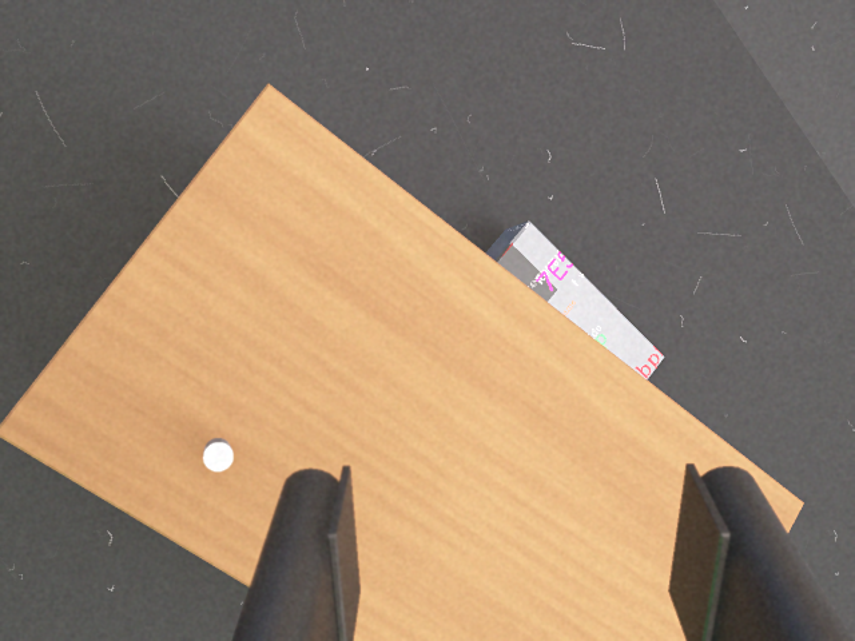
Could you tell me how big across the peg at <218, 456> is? 0.5 centimetres.
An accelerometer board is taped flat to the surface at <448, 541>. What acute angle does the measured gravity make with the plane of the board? 90°.
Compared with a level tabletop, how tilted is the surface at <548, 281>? 0°.
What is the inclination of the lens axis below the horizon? 73°.
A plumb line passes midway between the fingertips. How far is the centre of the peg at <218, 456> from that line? 3.9 centimetres.
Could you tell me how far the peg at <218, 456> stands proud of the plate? 0.8 centimetres.
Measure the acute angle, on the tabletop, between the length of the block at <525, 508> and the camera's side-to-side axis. 35°.
